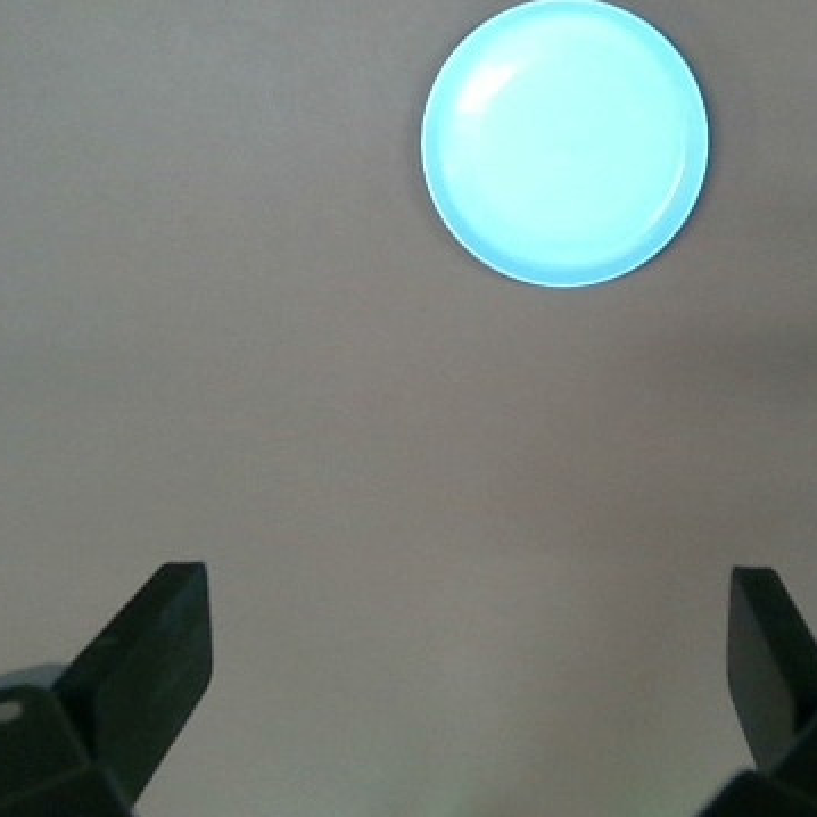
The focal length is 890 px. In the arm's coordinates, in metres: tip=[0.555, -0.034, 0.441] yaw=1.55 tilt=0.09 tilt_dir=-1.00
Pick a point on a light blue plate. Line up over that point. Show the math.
Light blue plate: at (565, 135)
Where the gripper would land: (559, 286)
Gap right in the picture ≈ 0.005 m
Gap up in the picture ≈ 0.099 m
Picture right, in the arm's axes = (cos(yaw), sin(yaw)) = (cos(1.55), sin(1.55)) = (0.021, 1.000)
Picture up, in the arm's axes = (-sin(yaw), cos(yaw)) = (-1.000, 0.021)
Move = gap right × picture right + gap up × picture up = 0.005 × (0.021, 1.000) + 0.099 × (-1.000, 0.021) = (-0.099, 0.007) m
Target = tip + move = (0.555, -0.034) + (-0.099, 0.007) = (0.456, -0.027) m
Distance to move = √((-0.099)² + 0.007²) = 0.099 m
Already lined up (within 0.02 m)? 0.099 ≥ 0.02, so no
